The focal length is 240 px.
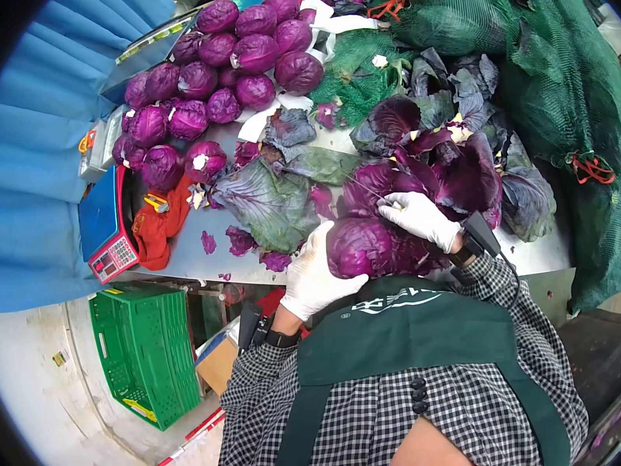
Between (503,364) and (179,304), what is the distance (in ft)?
3.370

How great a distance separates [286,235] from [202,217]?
23.2 cm

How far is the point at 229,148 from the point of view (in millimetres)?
537

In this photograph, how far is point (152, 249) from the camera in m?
0.540

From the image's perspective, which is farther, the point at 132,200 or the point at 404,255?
the point at 132,200

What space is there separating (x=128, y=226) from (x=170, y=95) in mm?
387

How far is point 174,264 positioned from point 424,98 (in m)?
0.705

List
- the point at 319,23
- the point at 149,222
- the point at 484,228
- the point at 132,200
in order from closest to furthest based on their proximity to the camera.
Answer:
the point at 484,228 → the point at 319,23 → the point at 149,222 → the point at 132,200

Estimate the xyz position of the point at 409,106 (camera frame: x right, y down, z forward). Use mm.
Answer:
(179, -235, 369)

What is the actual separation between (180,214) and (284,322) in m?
0.405

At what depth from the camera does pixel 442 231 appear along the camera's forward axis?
0.313 m

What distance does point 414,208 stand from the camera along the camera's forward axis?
33.9 centimetres

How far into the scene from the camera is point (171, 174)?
1.619 ft

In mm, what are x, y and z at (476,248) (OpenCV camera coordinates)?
(231, 22, 274)

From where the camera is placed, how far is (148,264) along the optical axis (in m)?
0.556

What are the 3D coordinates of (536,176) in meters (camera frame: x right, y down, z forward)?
(0.437, -0.114, 0.296)

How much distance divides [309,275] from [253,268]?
0.678ft

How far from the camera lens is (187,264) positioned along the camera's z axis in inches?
21.48

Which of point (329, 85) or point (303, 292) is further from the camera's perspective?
point (329, 85)

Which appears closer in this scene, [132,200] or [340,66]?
[340,66]

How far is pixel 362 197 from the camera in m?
0.420

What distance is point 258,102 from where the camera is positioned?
1.543ft

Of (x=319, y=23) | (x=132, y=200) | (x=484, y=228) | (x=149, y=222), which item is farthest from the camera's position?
(x=132, y=200)
